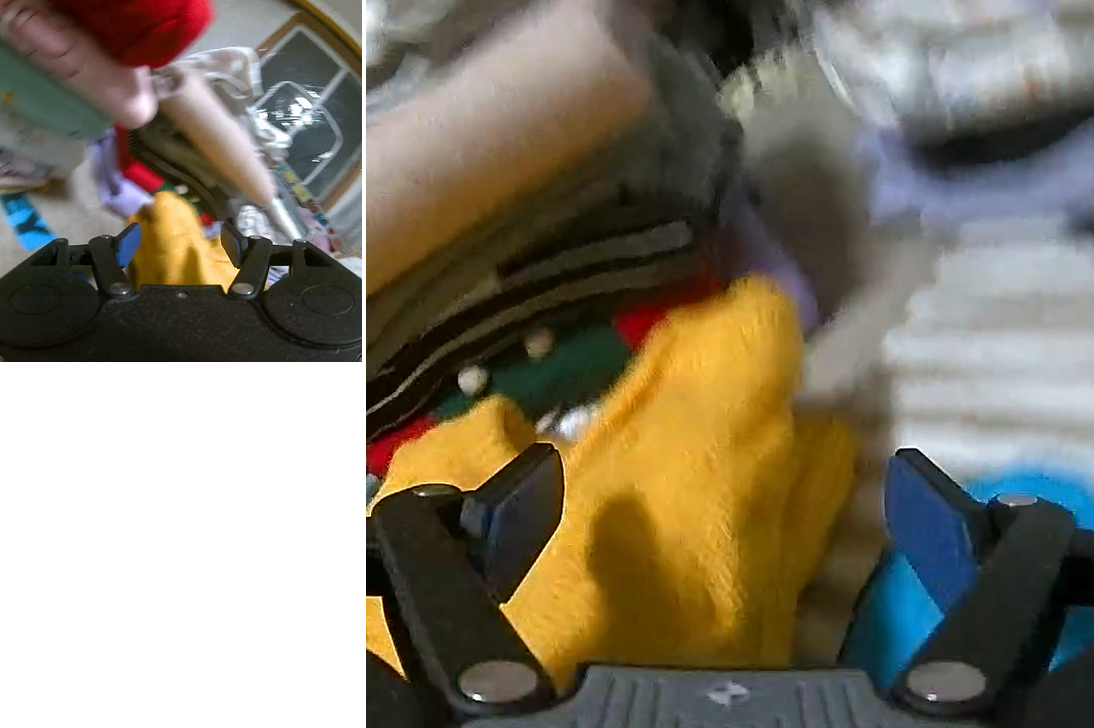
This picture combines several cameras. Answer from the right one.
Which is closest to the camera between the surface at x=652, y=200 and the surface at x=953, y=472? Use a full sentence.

The nearer to the camera, of the surface at x=652, y=200 and the surface at x=953, y=472, is the surface at x=953, y=472.

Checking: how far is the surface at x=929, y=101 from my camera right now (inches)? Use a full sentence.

The camera depth at the surface at x=929, y=101 is 11.3 in.

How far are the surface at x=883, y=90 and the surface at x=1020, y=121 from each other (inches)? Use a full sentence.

The segment joining the surface at x=883, y=90 and the surface at x=1020, y=121 has a length of 2.3 in.

